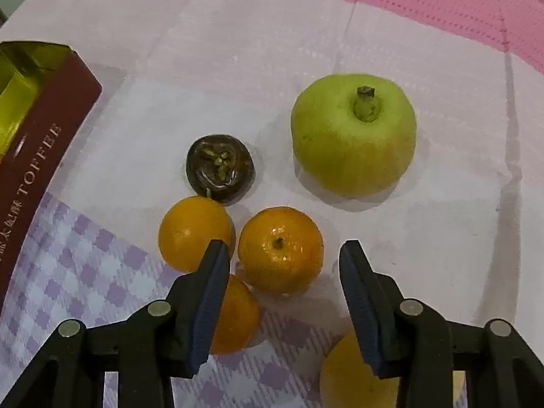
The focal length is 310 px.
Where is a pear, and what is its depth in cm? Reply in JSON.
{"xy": [353, 134], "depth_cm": 12.6}
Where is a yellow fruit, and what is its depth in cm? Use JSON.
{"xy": [354, 393], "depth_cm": 9.7}
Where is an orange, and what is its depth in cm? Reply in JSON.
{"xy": [281, 249], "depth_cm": 13.3}
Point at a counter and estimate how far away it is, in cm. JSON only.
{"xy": [438, 68], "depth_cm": 20.6}
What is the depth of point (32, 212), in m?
0.181
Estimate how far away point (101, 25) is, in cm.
26.7
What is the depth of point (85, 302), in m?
0.154
